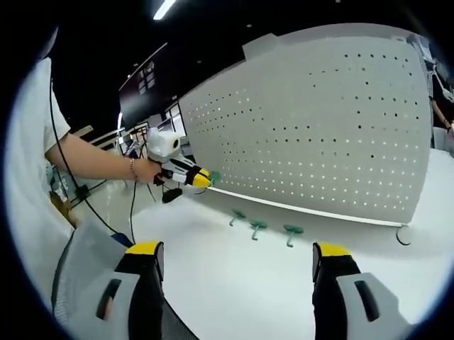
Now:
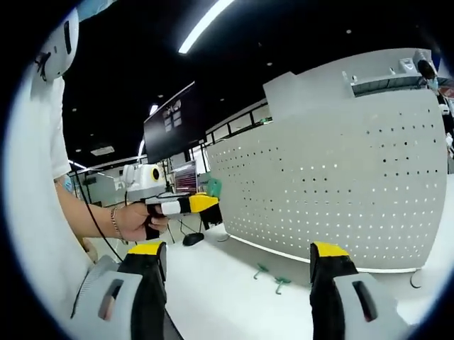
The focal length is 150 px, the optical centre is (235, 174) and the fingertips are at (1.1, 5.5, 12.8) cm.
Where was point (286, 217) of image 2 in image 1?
[267, 169]
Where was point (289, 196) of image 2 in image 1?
[270, 147]
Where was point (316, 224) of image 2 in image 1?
[298, 175]
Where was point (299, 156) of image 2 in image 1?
[276, 106]
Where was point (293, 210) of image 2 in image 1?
[274, 161]
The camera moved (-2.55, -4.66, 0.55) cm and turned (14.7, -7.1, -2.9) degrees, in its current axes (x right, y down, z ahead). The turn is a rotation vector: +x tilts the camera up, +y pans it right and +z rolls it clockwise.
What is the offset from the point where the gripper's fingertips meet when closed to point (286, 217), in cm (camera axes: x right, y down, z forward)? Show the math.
In image 1: (267, 169)
Lens distortion: too large to triangulate
Depth ≈ 35.7 cm
Right of the camera ≈ 13.0 cm
Down from the camera ≈ 11.2 cm
Offset = (right, down, depth) - fingertips = (13.0, 11.2, 35.7) - (1.1, 5.5, 12.8) = (11.9, 5.7, 22.9) cm
If I closed now, would that point be between the fingertips? no
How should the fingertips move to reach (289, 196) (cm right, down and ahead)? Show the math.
In image 1: (270, 147)
Lens distortion: too large to triangulate
Depth ≈ 34.0 cm
Right of the camera ≈ 12.9 cm
Down from the camera ≈ 5.3 cm
Offset = (right, down, depth) - fingertips = (12.9, 5.3, 34.0) - (1.1, 5.5, 12.8) = (11.8, -0.2, 21.2) cm
If I closed now, would that point be between the fingertips? no
